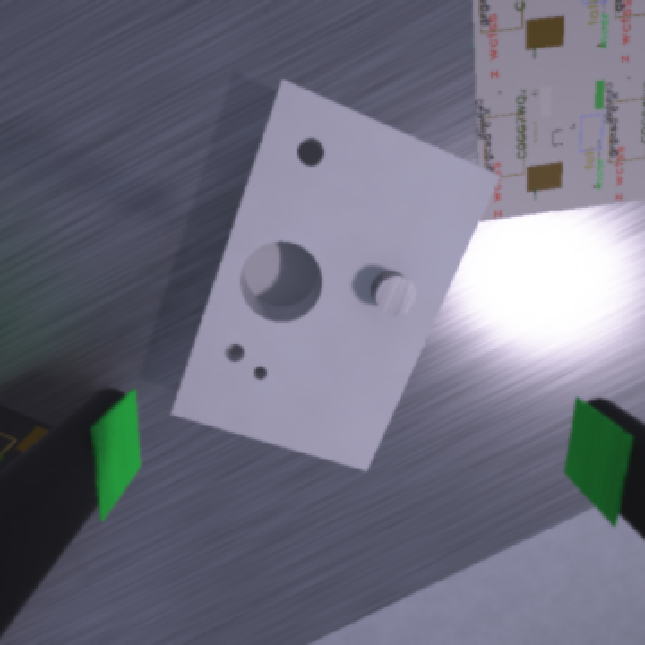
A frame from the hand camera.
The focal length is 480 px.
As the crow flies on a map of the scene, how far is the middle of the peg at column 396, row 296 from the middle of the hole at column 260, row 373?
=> 86 millimetres.
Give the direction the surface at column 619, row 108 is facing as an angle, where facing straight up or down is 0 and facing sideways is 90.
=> 0°.
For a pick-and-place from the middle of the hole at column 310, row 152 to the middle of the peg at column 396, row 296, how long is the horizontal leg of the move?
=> 83 millimetres.
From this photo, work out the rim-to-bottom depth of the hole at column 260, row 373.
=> 11 millimetres.
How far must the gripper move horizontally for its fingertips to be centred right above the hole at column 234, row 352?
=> 57 millimetres.
